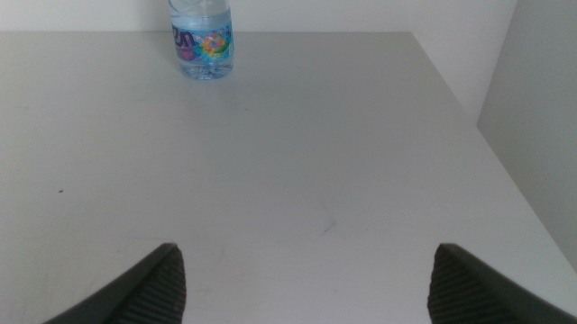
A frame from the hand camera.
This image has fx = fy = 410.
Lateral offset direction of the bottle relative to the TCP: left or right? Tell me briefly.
The bottle lies to the gripper's left.

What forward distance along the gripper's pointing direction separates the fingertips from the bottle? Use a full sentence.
Along where the gripper points, the separation between its tips and the bottle is 36.0 centimetres.

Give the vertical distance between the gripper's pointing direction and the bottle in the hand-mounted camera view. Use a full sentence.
In the gripper frame, the bottle's up/down displacement from the approach line is 6.9 centimetres up.

